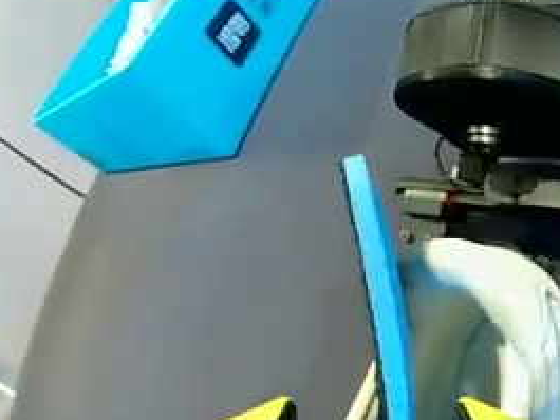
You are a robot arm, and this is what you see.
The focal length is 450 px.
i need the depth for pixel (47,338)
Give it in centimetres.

52.1

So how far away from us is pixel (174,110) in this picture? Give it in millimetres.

385

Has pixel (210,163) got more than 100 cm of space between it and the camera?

no

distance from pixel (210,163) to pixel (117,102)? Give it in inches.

4.5

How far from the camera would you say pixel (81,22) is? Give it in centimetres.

166.6

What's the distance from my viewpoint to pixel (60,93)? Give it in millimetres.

556

